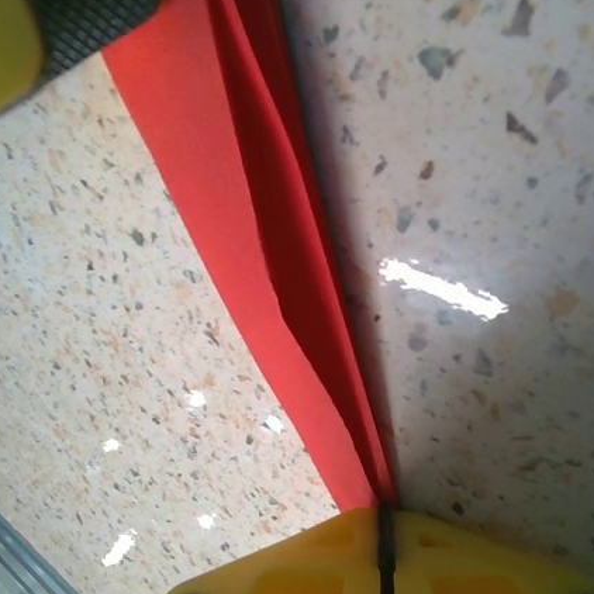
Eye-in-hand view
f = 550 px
Along the tool axis, the red paper seen at 203,80 sits beyond the tool tip by 0.015 meters.
Aligning the claw with the red paper seen at 203,80 in the gripper's own frame takes 0.026 meters to the left and 0.070 meters up.
